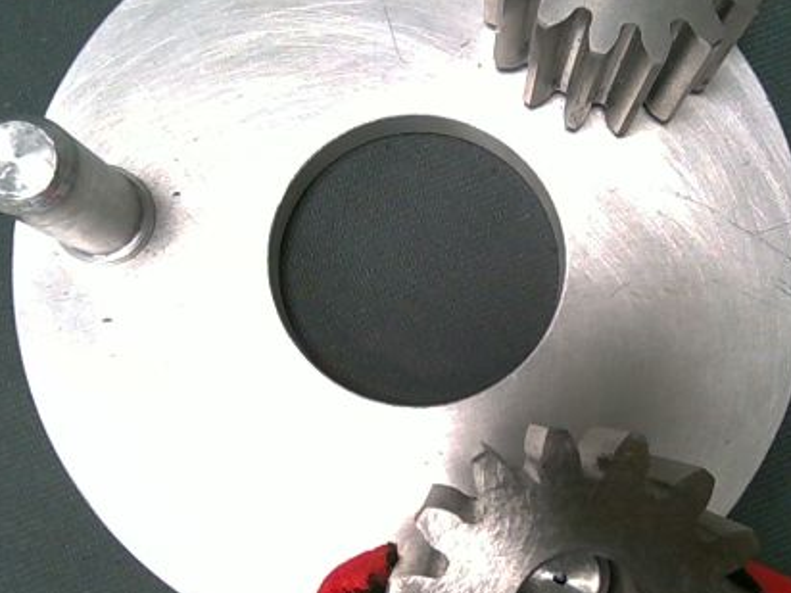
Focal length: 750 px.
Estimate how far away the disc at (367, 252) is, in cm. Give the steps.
True size ≈ 13.1 cm
Edge pixels: (25, 361), (775, 124)
Size in pixels = sqrt((775 - 25)^2 + (361 - 124)^2) = 787 px
Depth = focal length * true size / size in pixels = 750 * 13.1 / 787 = 12.5 cm
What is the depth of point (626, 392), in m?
0.126
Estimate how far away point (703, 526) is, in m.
0.078
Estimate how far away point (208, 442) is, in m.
0.121
